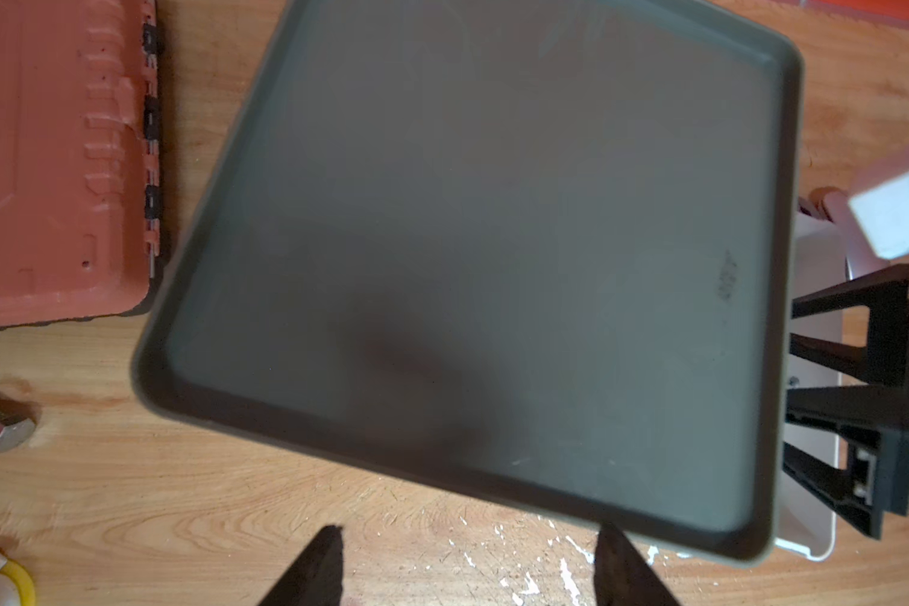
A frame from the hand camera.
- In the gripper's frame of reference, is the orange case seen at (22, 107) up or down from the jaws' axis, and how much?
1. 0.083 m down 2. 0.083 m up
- 2.
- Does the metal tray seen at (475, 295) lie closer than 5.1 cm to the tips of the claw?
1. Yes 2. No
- 2.
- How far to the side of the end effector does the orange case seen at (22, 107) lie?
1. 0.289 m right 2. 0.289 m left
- 2.
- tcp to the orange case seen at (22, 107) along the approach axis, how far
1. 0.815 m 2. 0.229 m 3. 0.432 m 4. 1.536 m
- 2.
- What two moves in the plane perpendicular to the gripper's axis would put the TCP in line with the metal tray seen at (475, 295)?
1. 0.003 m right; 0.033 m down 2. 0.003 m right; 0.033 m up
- 2.
